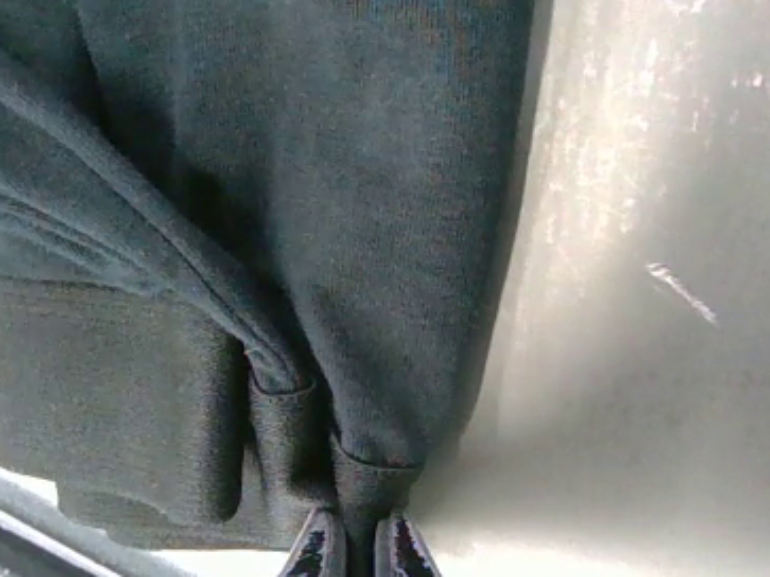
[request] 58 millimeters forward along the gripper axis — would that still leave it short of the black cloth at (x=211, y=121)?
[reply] No.
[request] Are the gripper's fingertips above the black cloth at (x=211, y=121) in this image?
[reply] No.
